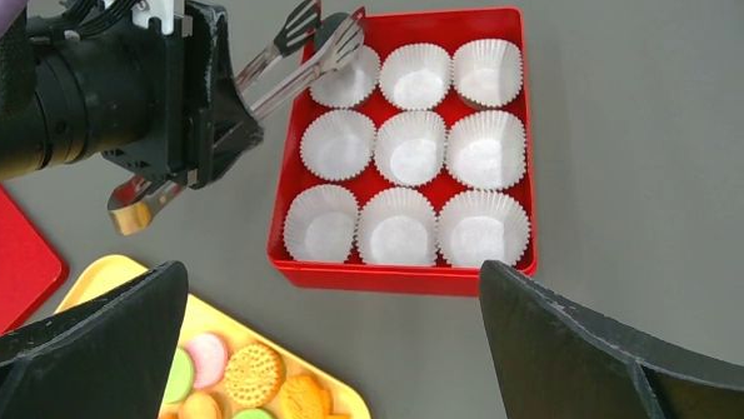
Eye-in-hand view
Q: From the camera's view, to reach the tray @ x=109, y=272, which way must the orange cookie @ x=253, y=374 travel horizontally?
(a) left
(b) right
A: (a) left
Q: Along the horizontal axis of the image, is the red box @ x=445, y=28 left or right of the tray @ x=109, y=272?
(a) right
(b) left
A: (a) right
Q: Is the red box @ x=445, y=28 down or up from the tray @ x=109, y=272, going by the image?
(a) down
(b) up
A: (b) up
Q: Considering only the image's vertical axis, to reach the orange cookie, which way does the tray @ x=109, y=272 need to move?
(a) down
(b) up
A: (a) down
